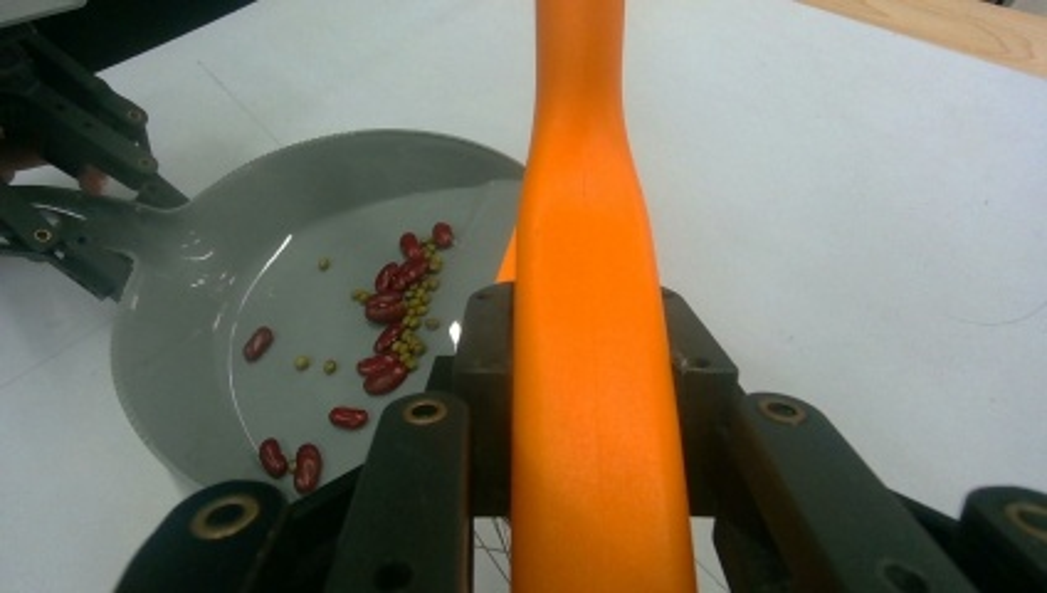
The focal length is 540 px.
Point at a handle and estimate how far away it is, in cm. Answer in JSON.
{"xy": [601, 525], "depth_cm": 6.4}
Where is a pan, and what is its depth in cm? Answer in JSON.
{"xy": [322, 203], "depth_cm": 26.6}
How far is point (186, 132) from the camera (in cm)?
33.0
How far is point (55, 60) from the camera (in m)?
0.22
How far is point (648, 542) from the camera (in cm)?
6.3
